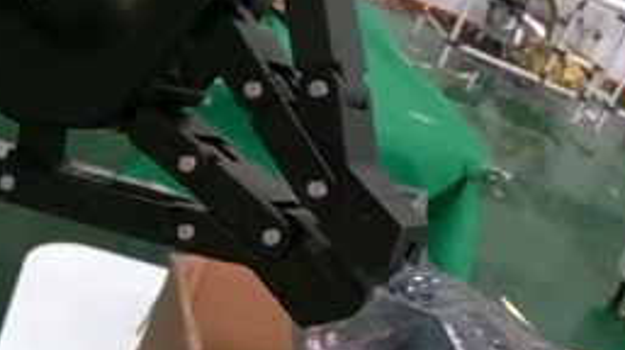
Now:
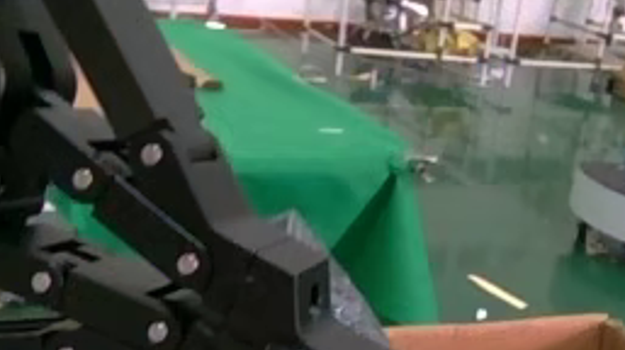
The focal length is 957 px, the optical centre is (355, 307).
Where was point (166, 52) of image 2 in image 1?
[354, 8]
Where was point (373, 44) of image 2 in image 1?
[482, 48]
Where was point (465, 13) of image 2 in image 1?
[581, 47]
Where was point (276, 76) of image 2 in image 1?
[386, 48]
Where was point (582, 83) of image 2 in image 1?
out of view
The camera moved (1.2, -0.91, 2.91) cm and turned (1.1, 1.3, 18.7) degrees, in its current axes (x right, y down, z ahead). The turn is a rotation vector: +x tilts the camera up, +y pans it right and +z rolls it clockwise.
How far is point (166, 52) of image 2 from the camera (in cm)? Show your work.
Match in image 1: (354, 8)
Lens distortion: small
Without the rotation = (354, 8) rotated by (-1.1, -1.3, -18.7) degrees = (240, 47)
Disparity in x = 240 - 166 = 74 px
Pixels from centre = 240 - 355 = -115 px
Depth = (focal length · move right - pixels from centre · move ahead) / disparity = (957 · 1.2 - (-115) · 2.91) / 74 = (1148.4 - (-334.65)) / 74 = 1483.05 / 74 = 20.0 cm
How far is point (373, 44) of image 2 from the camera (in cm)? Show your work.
Match in image 1: (482, 48)
Lens distortion: small
Without the rotation = (482, 48) rotated by (-1.1, -1.3, -18.7) degrees = (374, 44)
Disparity in x = 374 - 373 = 1 px, too small to triangulate
Depth by eye ≈ 584.7 cm
